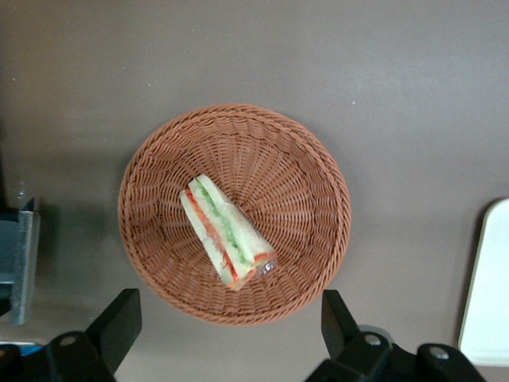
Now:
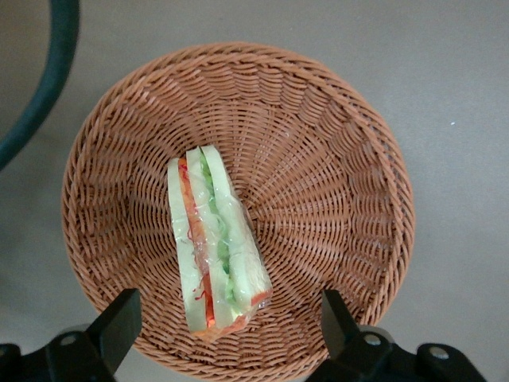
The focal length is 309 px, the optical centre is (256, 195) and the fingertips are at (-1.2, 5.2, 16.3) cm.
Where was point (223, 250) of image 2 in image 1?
[230, 235]
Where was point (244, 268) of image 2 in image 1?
[245, 241]
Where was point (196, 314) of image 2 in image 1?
[226, 275]
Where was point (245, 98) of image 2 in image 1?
[212, 136]
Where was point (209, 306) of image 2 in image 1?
[232, 270]
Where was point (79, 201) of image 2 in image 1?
[134, 238]
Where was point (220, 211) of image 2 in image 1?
[221, 213]
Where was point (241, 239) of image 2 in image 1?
[238, 226]
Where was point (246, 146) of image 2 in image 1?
[224, 167]
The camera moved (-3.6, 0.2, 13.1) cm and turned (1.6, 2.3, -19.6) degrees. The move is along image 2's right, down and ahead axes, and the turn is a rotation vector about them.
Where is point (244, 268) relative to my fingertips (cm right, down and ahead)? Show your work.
Same point in image 1: (245, 241)
Lens distortion: small
Corrected for the turn = (245, 241) rotated by (-1.6, -2.3, 19.6) degrees = (216, 241)
Parallax in x = 216 - 244 = -28 px
Pixels from centre = 216 - 256 = -40 px
Depth = (focal length × move right - pixels from centre × move ahead) / parallax = (309 × (-3.6) - (-40) × 13.1) / (-28) = (-1112.4 - (-524)) / (-28) = -588.4 / (-28) = 21.0 cm
Right of the camera = (x - centre x) × depth / focal length = (244 - 256) × 21.0 / 309 = -0.8 cm
Down from the camera = (y - centre y) × depth / focal length = (268 - 195) × 21.0 / 309 = 5.0 cm
Offset = (right, down, depth) - fingertips = (-0.8, 5.0, 21.0) - (-1.2, 5.2, 16.3) = (0.4, -0.2, 4.7) cm
If I closed now, would that point be between the fingertips? no
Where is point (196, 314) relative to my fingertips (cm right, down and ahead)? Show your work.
Same point in image 1: (226, 275)
Lens distortion: small
Corrected for the turn = (226, 275) rotated by (-1.6, -2.3, 19.6) degrees = (186, 268)
Parallax in y = 268 - 314 = -46 px
Pixels from centre = 268 - 195 = 73 px
Depth = (focal length × move down - pixels from centre × move ahead) / parallax = (309 × 0.2 - 73 × 13.1) / (-46) = (61.8 - 956.3) / (-46) = -894.5 / (-46) = 19.4 cm
Right of the camera = (x - centre x) × depth / focal length = (196 - 256) × 19.4 / 309 = -3.8 cm
Down from the camera = (y - centre y) × depth / focal length = (314 - 195) × 19.4 / 309 = 7.5 cm
Offset = (right, down, depth) - fingertips = (-3.8, 7.5, 19.4) - (-1.2, 5.2, 16.3) = (-2.6, 2.3, 3.1) cm
If I closed now, would that point be between the fingertips? no
